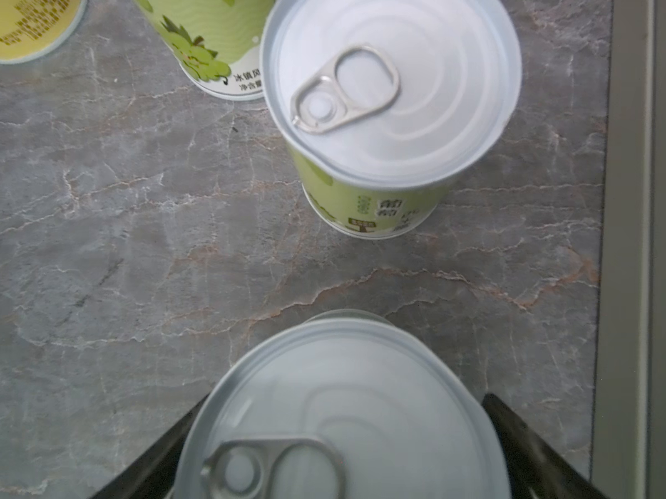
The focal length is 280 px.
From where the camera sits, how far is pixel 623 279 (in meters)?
0.113

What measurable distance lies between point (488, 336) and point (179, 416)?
142mm

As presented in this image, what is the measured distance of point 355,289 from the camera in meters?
0.130

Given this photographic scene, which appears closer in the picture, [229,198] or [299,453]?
[299,453]

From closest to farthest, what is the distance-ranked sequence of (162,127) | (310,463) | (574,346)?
1. (310,463)
2. (574,346)
3. (162,127)

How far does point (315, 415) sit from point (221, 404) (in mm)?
23

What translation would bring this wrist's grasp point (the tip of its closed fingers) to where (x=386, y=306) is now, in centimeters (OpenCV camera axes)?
(2.0, -2.5, 3.4)

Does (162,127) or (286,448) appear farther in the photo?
(162,127)

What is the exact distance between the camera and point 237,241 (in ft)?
0.452

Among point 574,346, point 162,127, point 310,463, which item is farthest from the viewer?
point 162,127

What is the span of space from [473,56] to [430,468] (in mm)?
101

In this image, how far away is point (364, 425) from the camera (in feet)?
0.211

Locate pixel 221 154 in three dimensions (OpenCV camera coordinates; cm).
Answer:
(-5.6, -4.5, 14.5)

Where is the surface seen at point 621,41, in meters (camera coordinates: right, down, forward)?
(0.151, -0.102, 0.135)

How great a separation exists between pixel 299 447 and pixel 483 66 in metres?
0.106

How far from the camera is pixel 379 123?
78 millimetres

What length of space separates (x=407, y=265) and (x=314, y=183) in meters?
0.062

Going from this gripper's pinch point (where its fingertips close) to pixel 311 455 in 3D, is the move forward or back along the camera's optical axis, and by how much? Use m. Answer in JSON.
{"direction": "back", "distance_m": 0.030}

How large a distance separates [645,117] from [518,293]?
0.306 ft

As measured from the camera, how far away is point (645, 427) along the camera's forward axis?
9.7 cm

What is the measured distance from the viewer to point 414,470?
62 millimetres

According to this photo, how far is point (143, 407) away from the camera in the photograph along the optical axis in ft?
0.425

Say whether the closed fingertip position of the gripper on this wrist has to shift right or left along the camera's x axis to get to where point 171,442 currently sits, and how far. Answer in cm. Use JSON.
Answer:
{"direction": "left", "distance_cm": 4.6}

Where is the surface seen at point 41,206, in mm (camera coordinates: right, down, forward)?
(-143, -20, 147)

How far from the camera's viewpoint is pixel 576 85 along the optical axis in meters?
0.138

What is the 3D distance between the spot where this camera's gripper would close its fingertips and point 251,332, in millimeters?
58

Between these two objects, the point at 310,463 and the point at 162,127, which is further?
the point at 162,127
